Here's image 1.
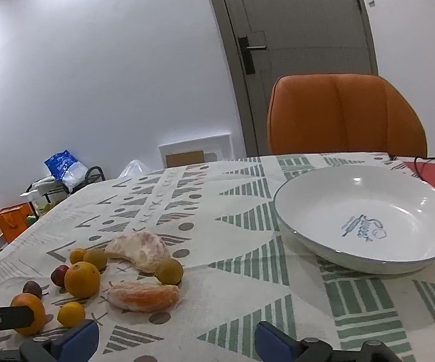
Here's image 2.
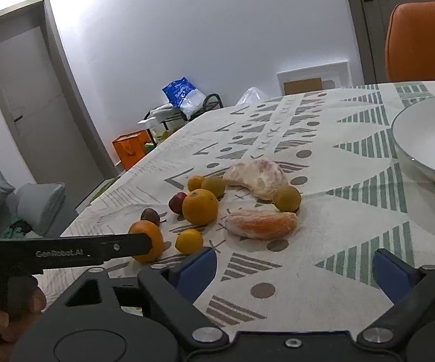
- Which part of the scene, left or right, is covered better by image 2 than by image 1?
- left
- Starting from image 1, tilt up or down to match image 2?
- down
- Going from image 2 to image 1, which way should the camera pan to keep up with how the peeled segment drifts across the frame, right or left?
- left
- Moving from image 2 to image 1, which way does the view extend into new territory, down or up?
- up
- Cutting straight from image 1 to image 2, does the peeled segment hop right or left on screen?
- right
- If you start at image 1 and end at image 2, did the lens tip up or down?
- down
